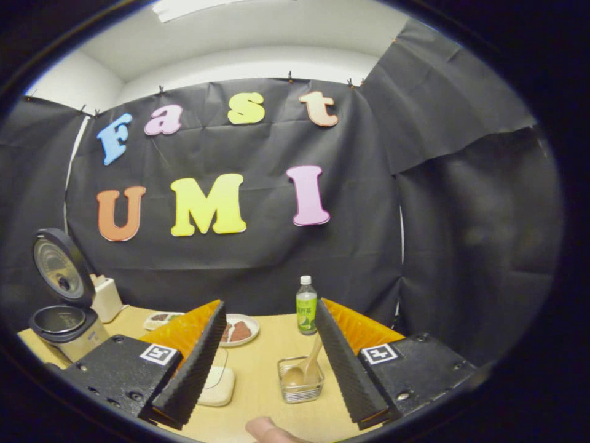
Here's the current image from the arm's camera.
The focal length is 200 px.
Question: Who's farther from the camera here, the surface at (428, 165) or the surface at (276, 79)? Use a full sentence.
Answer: Looking at the surface at (428, 165) and the surface at (276, 79), the one further back is the surface at (276, 79).

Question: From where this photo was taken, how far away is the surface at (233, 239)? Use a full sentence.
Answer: The surface at (233, 239) lies at roughly 85.7 centimetres from the camera.

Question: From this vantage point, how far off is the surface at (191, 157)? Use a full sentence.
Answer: The depth of the surface at (191, 157) is 83.5 centimetres.

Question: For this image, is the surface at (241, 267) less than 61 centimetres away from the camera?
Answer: No.

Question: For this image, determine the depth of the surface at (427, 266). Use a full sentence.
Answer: Seen from the camera, the surface at (427, 266) lies at a depth of 73.5 centimetres.

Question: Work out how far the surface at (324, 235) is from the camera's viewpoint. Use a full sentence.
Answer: The camera is separated from the surface at (324, 235) by 92.6 centimetres.

